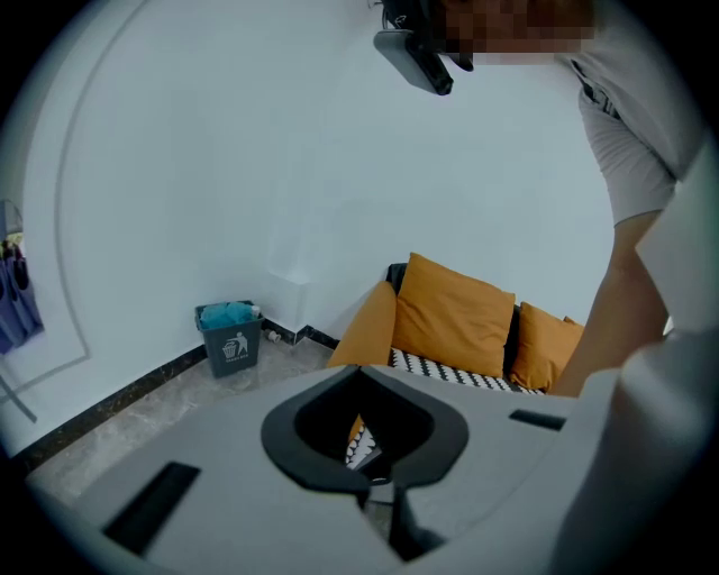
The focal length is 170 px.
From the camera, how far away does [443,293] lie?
25.83 inches

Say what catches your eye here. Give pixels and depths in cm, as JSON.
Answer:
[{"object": "grey bin", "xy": [230, 337], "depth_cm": 69.0}]

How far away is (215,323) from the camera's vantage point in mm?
645

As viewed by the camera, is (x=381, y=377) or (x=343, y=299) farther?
(x=343, y=299)

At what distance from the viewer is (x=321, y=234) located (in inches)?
33.71

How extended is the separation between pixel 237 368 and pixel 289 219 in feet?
2.97

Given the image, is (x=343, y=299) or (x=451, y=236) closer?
(x=451, y=236)

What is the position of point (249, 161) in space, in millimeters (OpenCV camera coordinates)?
(-573, -653, 669)

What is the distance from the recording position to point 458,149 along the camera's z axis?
614 mm

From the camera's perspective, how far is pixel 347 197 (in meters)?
0.78

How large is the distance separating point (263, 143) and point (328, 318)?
3.549 feet

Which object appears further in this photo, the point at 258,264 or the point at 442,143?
the point at 258,264

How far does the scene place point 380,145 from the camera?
687 millimetres

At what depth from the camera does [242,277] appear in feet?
3.11

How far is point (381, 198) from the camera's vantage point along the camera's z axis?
751 mm

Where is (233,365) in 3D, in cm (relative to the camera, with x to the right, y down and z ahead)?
(-70.2, 43.7, 75.8)

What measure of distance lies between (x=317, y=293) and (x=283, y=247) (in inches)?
13.13

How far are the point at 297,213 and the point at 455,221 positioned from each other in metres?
0.81
